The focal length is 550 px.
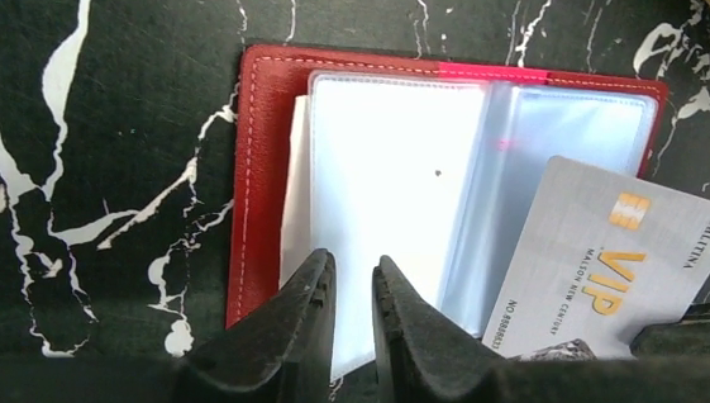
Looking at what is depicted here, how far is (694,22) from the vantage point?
199 millimetres

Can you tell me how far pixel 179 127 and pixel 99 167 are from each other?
0.076ft

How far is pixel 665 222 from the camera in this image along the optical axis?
156 mm

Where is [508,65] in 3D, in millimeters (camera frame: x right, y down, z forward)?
(50, -44, 177)

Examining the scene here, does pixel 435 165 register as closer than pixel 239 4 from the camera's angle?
No

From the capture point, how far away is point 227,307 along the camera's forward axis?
6.86 inches

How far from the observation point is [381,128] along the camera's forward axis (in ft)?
0.51

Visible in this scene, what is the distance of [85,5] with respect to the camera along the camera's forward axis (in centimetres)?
12.9

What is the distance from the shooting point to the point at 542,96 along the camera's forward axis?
17.5cm

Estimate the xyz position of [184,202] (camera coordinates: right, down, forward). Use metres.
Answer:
(-0.049, 0.000, 0.156)

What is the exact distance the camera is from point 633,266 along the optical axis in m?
0.17

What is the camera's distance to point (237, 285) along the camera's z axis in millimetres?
171

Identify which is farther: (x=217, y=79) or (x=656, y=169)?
(x=656, y=169)

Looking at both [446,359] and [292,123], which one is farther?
[292,123]

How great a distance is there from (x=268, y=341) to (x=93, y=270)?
0.298ft

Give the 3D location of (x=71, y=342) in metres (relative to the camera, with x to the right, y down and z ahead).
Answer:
(-0.083, 0.042, 0.161)

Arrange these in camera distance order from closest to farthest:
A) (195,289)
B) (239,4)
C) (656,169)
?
(239,4), (195,289), (656,169)

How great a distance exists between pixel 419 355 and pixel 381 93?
9.1 cm

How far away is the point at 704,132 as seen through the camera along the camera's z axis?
224 millimetres

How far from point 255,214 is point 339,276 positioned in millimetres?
32

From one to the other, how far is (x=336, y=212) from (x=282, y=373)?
90mm

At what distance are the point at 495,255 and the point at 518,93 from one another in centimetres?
5.8

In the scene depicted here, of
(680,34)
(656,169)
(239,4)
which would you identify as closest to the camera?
(239,4)
